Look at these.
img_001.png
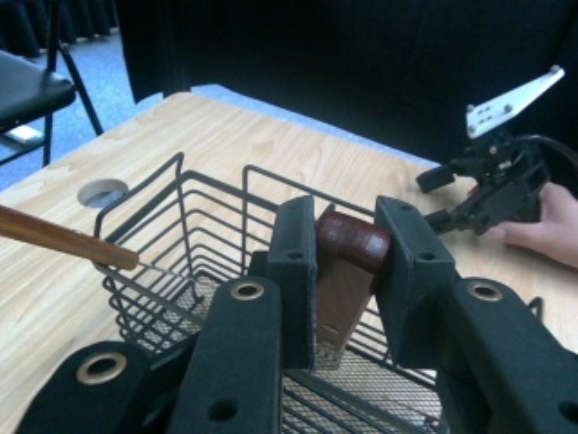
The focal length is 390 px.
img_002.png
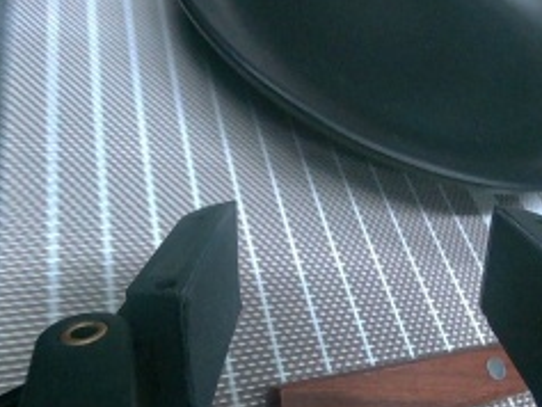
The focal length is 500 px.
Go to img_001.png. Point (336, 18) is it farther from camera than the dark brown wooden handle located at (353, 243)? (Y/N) Y
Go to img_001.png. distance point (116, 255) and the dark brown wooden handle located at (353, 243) Just about 14.5 centimeters.
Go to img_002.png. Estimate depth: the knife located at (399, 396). About 11.4 centimeters from the camera.
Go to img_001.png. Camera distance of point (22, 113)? It's 88.9 centimeters away.
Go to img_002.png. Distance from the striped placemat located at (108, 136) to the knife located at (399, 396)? 11.2 centimeters
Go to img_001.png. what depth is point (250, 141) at Depth: 52.2 centimeters.
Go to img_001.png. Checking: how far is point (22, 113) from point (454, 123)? Straight line: 115.9 centimeters.
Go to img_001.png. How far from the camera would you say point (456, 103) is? Looks like 117.7 centimeters.
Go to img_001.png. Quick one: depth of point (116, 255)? Roughly 19.7 centimeters.
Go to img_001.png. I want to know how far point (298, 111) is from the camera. 150.4 centimeters, roughly.
